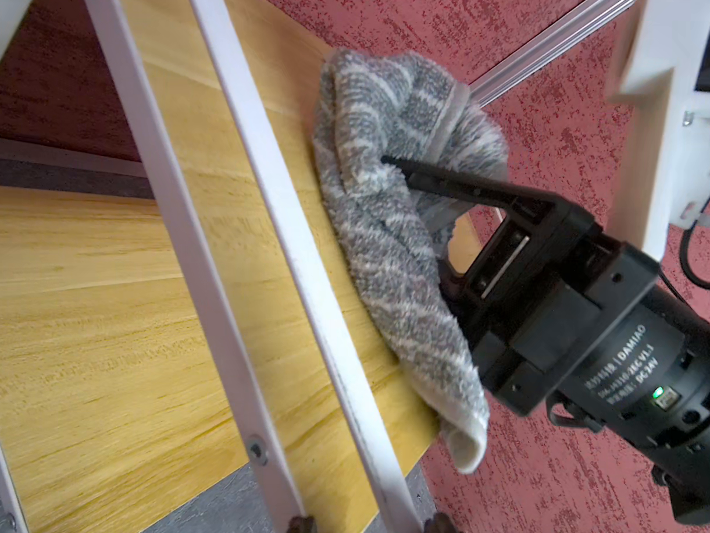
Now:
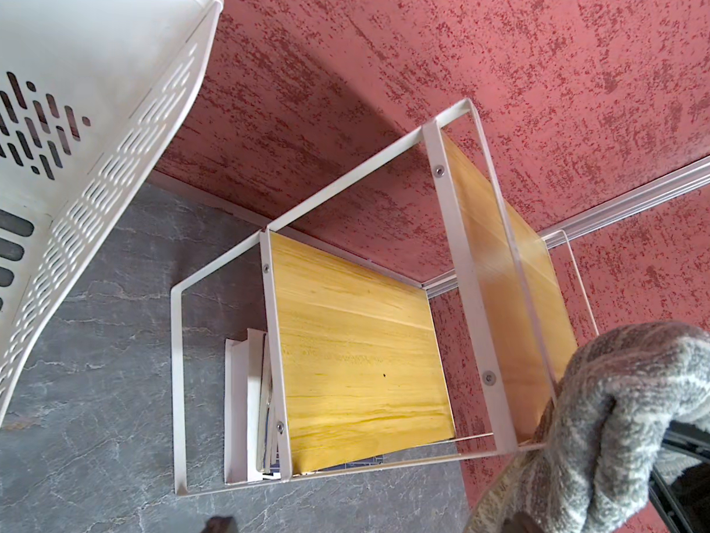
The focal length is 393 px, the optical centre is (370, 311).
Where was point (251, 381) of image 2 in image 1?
hidden
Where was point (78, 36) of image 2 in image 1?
out of view
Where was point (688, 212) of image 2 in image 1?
[603, 52]
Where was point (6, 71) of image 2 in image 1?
out of view
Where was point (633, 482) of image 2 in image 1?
moved
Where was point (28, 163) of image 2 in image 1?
out of view
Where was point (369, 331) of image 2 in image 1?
hidden
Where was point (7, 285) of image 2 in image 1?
out of view
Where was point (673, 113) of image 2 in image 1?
out of view
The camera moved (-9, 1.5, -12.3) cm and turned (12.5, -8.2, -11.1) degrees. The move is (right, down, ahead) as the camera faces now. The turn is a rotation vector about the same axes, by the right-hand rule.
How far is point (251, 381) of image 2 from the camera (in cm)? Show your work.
Same point in image 1: hidden, so can't triangulate
Estimated depth: about 43.7 cm
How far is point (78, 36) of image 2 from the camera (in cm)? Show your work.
Same point in image 1: out of view, so can't triangulate
Estimated depth: about 23.1 cm
